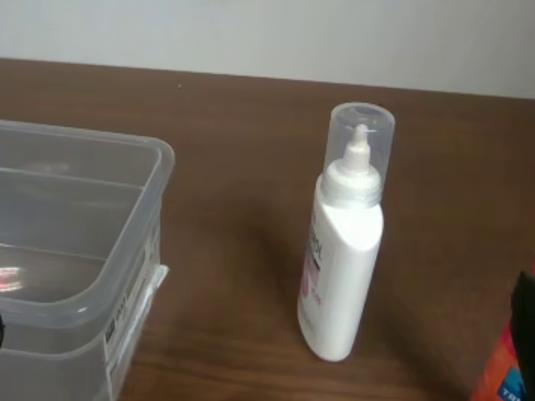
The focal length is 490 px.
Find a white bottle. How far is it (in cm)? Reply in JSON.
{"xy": [343, 242], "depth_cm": 23.3}
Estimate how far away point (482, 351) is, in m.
0.287
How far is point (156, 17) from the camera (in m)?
0.610
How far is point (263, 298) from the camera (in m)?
0.314
